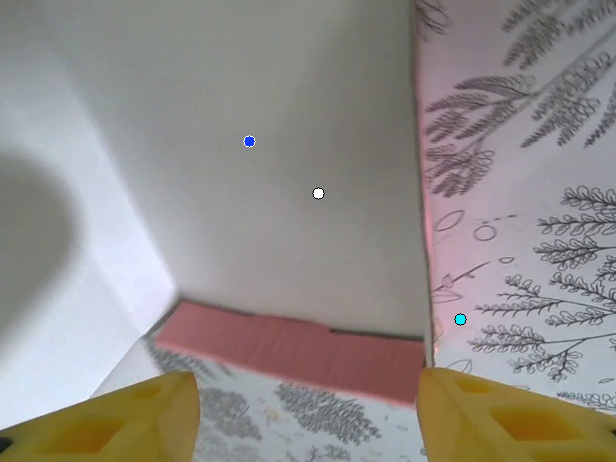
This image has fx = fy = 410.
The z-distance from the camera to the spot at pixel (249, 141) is 0.141 m.
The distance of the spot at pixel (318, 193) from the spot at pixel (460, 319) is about 0.070 m.
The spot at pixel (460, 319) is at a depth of 0.151 m.
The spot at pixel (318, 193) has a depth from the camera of 0.143 m.
